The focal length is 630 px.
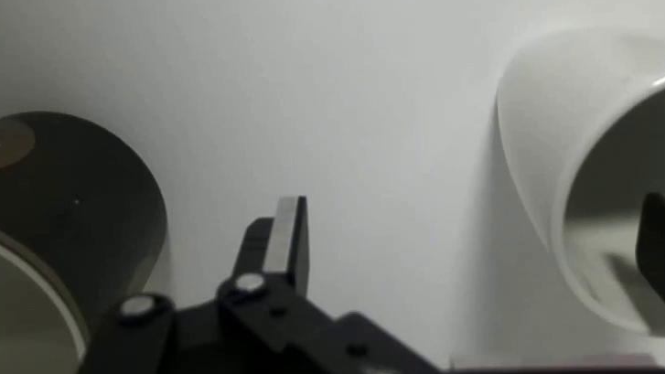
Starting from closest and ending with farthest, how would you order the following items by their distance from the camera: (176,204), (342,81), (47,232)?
(47,232), (342,81), (176,204)

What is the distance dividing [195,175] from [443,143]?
9.9cm

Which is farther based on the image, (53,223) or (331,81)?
(331,81)

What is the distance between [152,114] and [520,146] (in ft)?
0.459

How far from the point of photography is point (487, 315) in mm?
279

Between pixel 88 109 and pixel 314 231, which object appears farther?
pixel 314 231

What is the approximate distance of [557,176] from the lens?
143 mm

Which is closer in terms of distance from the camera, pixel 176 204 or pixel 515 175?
pixel 515 175

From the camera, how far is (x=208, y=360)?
11.3cm

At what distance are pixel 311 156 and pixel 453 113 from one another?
0.058 meters

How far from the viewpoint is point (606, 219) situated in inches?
7.97

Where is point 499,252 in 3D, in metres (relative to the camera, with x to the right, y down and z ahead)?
(0.071, 0.028, 0.266)

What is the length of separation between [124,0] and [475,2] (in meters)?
0.127

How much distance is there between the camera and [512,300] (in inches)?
10.83

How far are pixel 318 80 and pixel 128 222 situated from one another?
85mm

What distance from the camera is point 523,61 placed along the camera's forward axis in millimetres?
219

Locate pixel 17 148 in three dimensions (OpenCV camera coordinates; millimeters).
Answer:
(-102, -13, 206)

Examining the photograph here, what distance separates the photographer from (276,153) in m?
0.248

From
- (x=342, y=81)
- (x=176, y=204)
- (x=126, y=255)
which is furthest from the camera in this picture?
(x=176, y=204)

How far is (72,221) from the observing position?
19.2 centimetres

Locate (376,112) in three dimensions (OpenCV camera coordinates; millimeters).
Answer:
(17, -29, 241)

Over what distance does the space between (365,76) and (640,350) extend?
0.179m

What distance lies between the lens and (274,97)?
0.239 m
